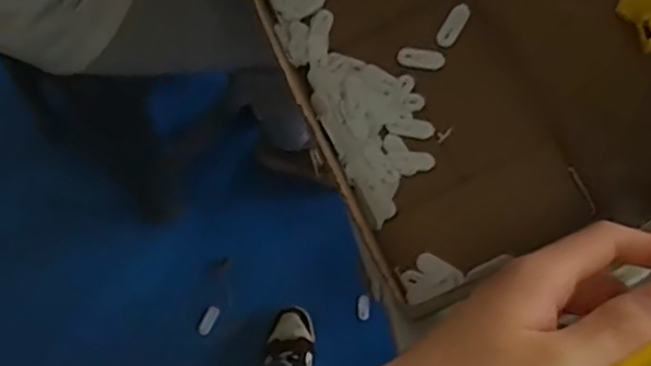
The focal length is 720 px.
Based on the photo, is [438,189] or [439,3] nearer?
[438,189]

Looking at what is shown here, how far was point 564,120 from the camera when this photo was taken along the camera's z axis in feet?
2.375

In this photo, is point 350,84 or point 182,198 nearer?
point 350,84

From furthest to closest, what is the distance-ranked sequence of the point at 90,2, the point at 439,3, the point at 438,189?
the point at 90,2 > the point at 439,3 > the point at 438,189

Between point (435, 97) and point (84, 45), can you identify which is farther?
point (84, 45)

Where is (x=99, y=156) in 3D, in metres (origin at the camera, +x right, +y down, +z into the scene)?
(-0.472, -0.052, 1.534)

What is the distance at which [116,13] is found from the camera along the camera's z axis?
1056 millimetres

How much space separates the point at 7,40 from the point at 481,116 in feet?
2.236

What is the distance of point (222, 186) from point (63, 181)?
1.087 ft

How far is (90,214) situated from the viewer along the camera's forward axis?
1527 mm

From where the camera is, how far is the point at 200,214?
1.514 metres

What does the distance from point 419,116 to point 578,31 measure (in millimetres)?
201

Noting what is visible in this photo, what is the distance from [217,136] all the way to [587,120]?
0.933m

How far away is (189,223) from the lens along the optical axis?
59.65 inches

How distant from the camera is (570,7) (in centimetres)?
80.1

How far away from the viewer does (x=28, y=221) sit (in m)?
1.511

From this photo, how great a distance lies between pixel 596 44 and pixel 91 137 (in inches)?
42.68

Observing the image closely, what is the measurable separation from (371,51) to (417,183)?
16.3 centimetres

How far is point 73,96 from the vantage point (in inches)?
59.26

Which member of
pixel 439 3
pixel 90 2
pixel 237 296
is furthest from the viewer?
pixel 237 296

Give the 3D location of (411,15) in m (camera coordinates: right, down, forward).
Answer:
(0.095, -0.182, 0.805)

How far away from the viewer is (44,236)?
151.5 centimetres

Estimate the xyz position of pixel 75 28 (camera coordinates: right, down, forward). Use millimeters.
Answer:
(-352, -216, 1052)
